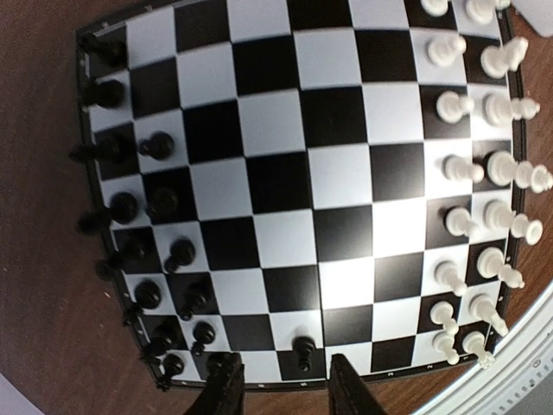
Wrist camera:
The spot at pixel (398, 79) and the spot at pixel (157, 294): how much farther off is the second one?
Options: 0.039m | 0.017m | 0.026m
Answer: 0.039m
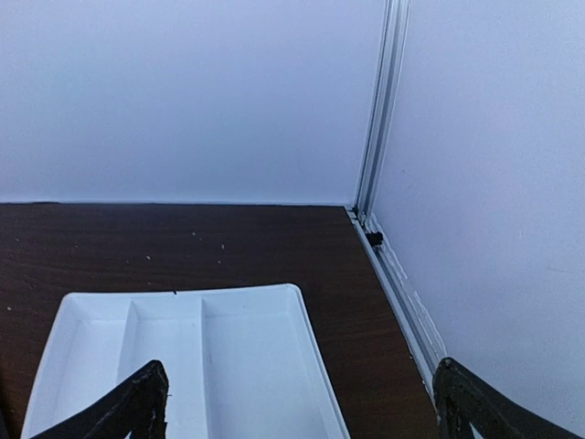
The spot at pixel (313, 302) and the spot at pixel (205, 132): how much farther off is the second one?
Options: 0.079m | 0.042m | 0.148m
Answer: 0.148m
